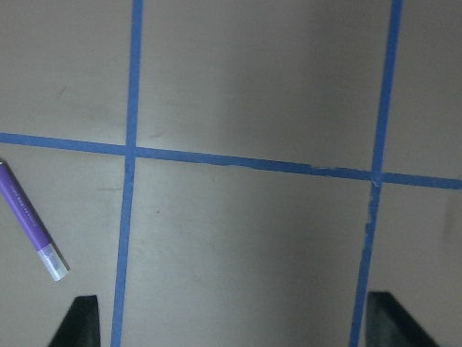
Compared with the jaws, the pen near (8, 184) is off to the left.
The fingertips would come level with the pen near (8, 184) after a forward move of twenty-seven centimetres.
